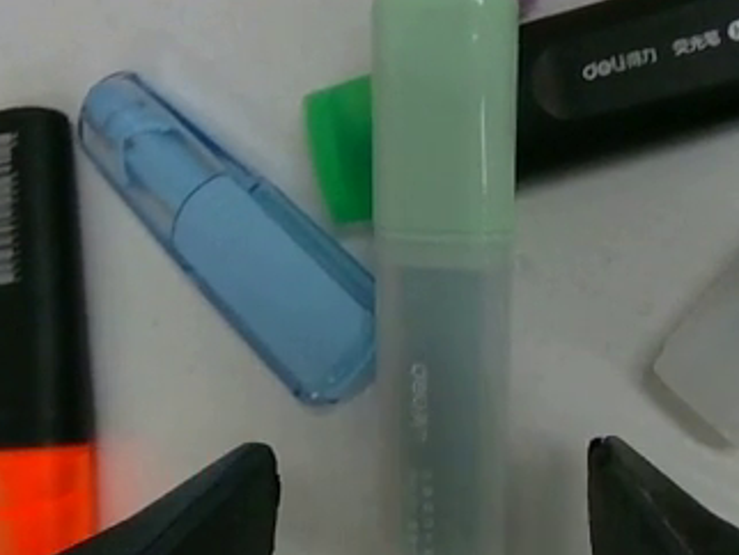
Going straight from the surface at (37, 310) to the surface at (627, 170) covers 12.3 cm.
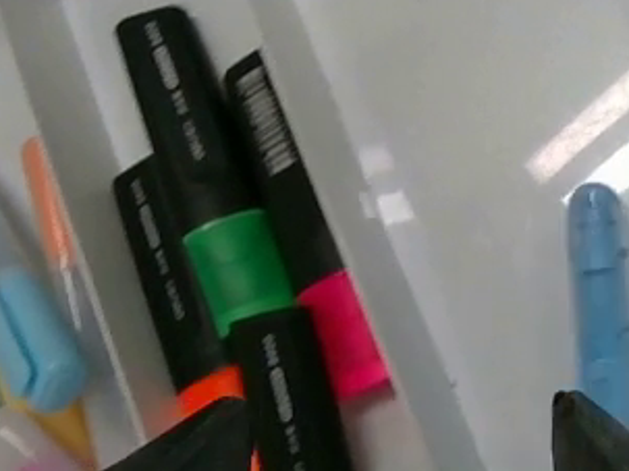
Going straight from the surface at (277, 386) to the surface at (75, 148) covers 10.6 cm.
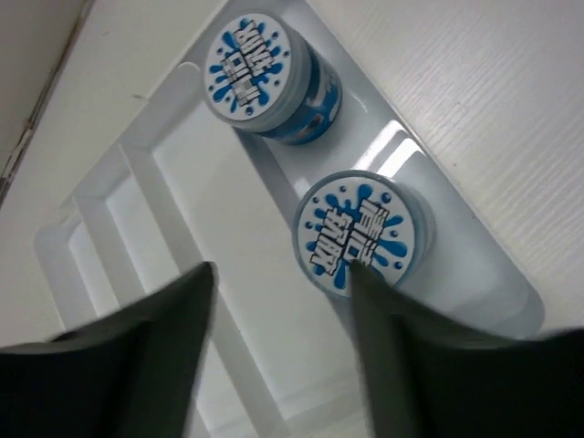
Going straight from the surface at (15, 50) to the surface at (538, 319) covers 52.4 cm.
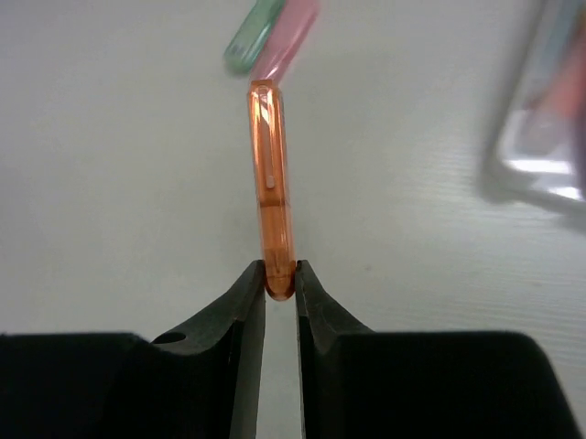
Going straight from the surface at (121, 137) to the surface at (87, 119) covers 4.9 cm.
